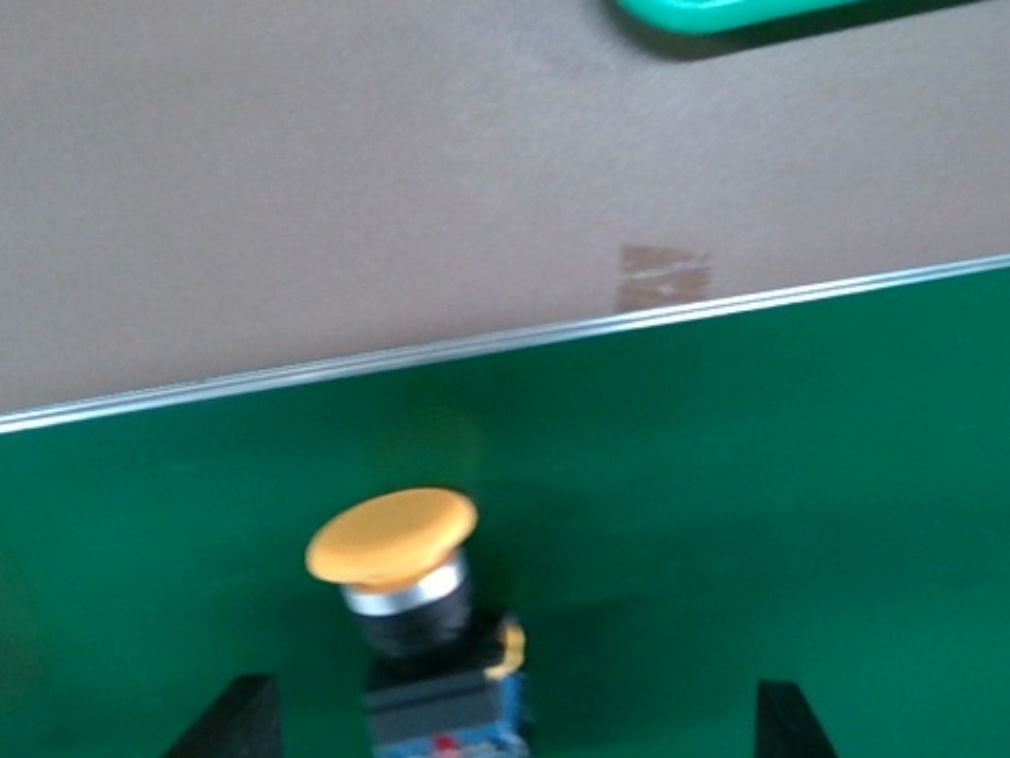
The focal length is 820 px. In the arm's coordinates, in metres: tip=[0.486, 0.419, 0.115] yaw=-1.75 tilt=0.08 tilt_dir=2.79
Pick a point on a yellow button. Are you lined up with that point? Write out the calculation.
Yellow button: at (421, 643)
Where the gripper would land: (537, 597)
Gap right in the picture ≈ -0.025 m
Gap up in the picture ≈ 0.003 m
Picture right, in the arm's axes = (cos(yaw), sin(yaw)) = (cos(-1.75), sin(-1.75)) = (-0.178, -0.984)
Picture up, in the arm's axes = (-sin(yaw), cos(yaw)) = (0.984, -0.178)
Move = gap right × picture right + gap up × picture up = -0.025 × (-0.178, -0.984) + 0.003 × (0.984, -0.178) = (0.007, 0.024) m
Goal = tip + move = (0.486, 0.419) + (0.007, 0.024) = (0.493, 0.443) m
Length of the move = √(0.007² + 0.024²) = 0.025 m
Lined up (within 0.02 m)? 0.025 ≥ 0.02, so no
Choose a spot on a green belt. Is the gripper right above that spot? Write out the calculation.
Green belt: at (910, 532)
Where the gripper would land: (537, 597)
Gap right in the picture ≈ 0.097 m
Gap up in the picture ≈ 0.018 m
Picture right, in the arm's axes = (cos(yaw), sin(yaw)) = (cos(-1.75), sin(-1.75)) = (-0.178, -0.984)
Picture up, in the arm's axes = (-sin(yaw), cos(yaw)) = (0.984, -0.178)
Move = gap right × picture right + gap up × picture up = 0.097 × (-0.178, -0.984) + 0.018 × (0.984, -0.178) = (0.000, -0.099) m
Goal = tip + move = (0.486, 0.419) + (0.000, -0.099) = (0.486, 0.320) m
Length of the move = √(0.000² + (-0.099)²) = 0.099 m
Lined up (within 0.02 m)? 0.099 ≥ 0.02, so no
